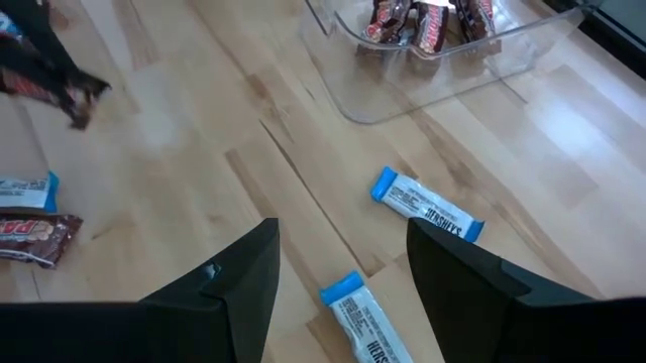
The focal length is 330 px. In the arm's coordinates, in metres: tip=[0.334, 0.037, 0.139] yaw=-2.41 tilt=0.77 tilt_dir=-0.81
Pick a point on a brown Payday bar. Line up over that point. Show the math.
Brown Payday bar: pixel (36, 236)
Going straight down, the gripper lands at: (340, 282)
Error right in the picture ≈ -0.218 m
Error up in the picture ≈ 0.029 m
Picture right, in the arm's axes = (cos(yaw), sin(yaw)) = (cos(-2.41), sin(-2.41)) = (-0.744, -0.668)
Picture up, in the arm's axes = (-sin(yaw), cos(yaw)) = (0.668, -0.744)
Move = error right × picture right + error up × picture up = -0.218 × (-0.744, -0.668) + 0.029 × (0.668, -0.744) = (0.182, 0.124) m
Goal = tip + move = (0.334, 0.037) + (0.182, 0.124) = (0.516, 0.161) m
Distance to move = √(0.182² + 0.124²) = 0.220 m
Lined up to begin with (within 0.02 m)? 0.220 ≥ 0.02, so no
